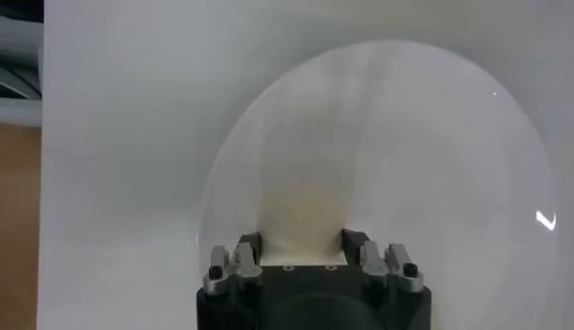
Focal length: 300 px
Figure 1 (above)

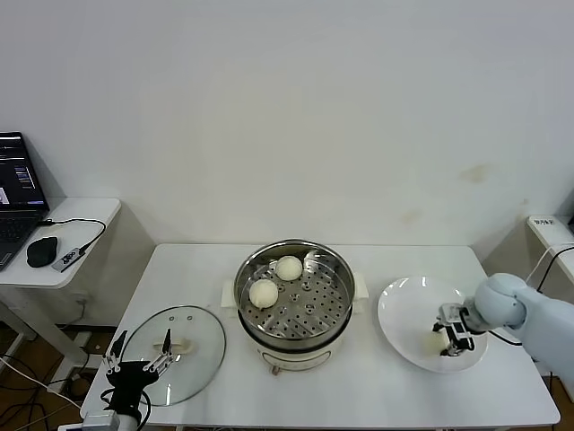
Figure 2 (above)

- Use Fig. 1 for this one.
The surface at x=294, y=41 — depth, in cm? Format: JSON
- {"estimate_cm": 24}
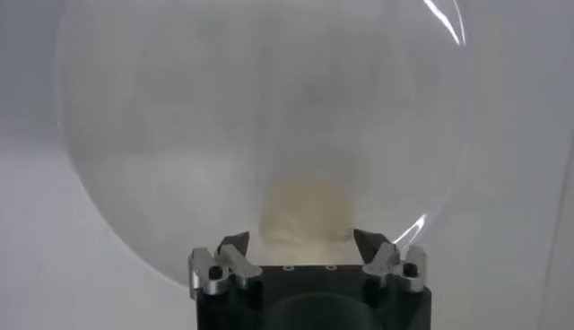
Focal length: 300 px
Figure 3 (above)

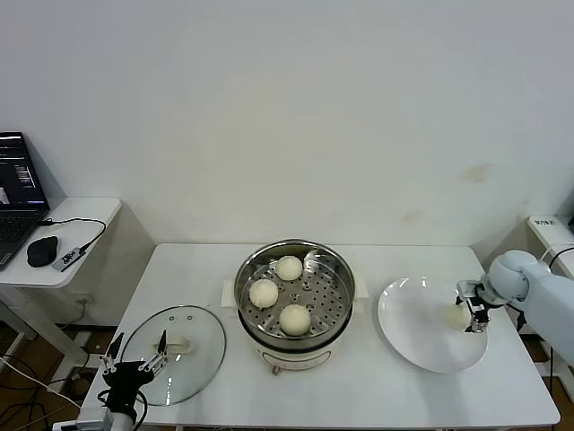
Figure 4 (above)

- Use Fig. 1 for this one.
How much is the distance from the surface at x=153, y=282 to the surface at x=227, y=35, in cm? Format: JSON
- {"estimate_cm": 20}
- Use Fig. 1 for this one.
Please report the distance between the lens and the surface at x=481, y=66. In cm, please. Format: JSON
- {"estimate_cm": 27}
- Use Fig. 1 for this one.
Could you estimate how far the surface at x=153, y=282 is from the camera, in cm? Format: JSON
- {"estimate_cm": 23}
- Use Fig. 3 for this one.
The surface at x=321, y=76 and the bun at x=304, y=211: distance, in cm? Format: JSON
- {"estimate_cm": 11}
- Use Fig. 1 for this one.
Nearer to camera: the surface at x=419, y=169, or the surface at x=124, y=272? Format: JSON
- {"estimate": "surface at x=124, y=272"}
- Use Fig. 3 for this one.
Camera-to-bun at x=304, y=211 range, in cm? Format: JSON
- {"estimate_cm": 25}
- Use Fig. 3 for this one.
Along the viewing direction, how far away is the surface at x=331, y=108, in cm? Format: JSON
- {"estimate_cm": 25}
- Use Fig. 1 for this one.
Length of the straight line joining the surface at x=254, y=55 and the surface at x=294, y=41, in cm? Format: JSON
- {"estimate_cm": 3}
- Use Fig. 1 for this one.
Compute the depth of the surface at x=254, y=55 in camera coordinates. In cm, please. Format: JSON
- {"estimate_cm": 23}
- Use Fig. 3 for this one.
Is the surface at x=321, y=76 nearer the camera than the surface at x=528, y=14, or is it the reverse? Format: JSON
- {"estimate": "surface at x=321, y=76"}
